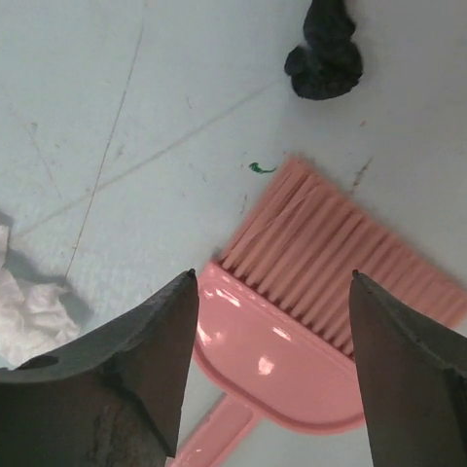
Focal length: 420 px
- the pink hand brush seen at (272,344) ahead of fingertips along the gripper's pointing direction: 0.4 inches
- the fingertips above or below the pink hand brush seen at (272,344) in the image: above
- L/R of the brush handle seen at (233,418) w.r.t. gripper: left
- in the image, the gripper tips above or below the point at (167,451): above
